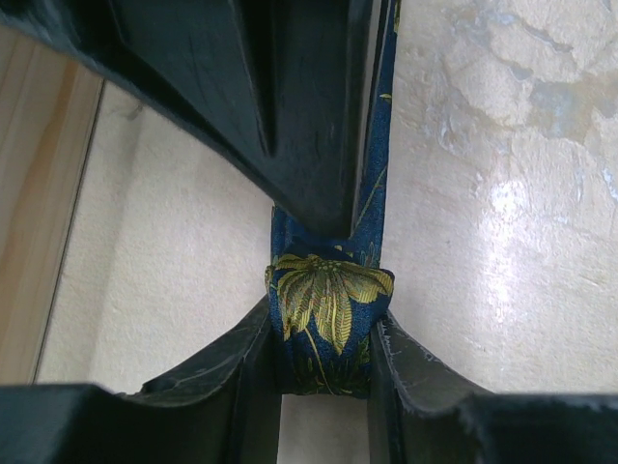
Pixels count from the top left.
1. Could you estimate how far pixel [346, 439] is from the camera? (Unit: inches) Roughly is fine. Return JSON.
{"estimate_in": 6}
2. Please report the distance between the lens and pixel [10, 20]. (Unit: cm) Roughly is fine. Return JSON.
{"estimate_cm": 9}
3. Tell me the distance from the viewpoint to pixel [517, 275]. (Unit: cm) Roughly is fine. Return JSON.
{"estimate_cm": 15}
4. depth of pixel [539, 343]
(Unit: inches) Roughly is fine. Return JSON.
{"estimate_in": 6}
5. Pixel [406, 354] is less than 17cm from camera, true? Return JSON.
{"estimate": true}
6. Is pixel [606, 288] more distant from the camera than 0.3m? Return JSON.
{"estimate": false}
